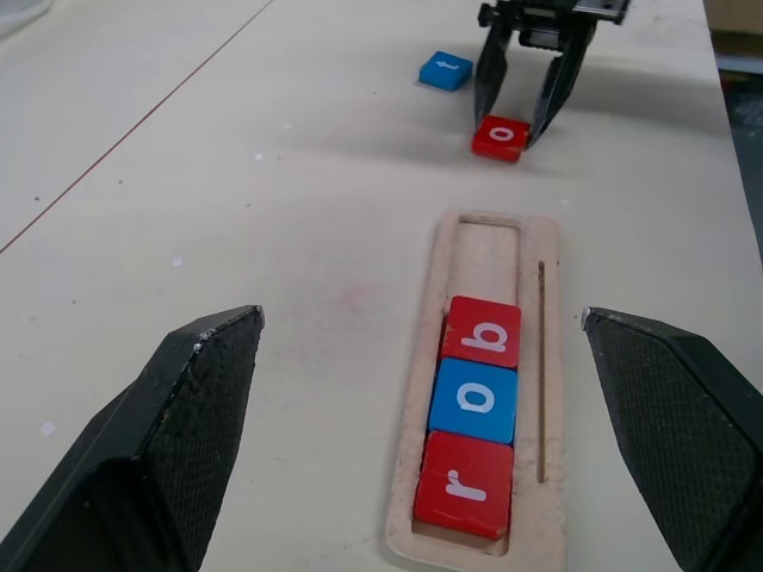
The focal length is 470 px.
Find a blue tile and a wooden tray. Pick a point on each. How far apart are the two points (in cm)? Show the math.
Blue tile: pixel (475, 393), depth ≈ 18.1 cm
Wooden tray: pixel (494, 256), depth ≈ 22.9 cm
Difference across the image ≈ 5.9 cm
Depth difference = 22.9 - 18.1 = 4.8 cm
Total distance = √(difference across the image² + depth difference²) = √(5.9² + 4.8²) = 7.6 cm
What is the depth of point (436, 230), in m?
0.241
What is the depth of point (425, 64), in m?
0.334
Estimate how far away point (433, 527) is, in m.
0.158
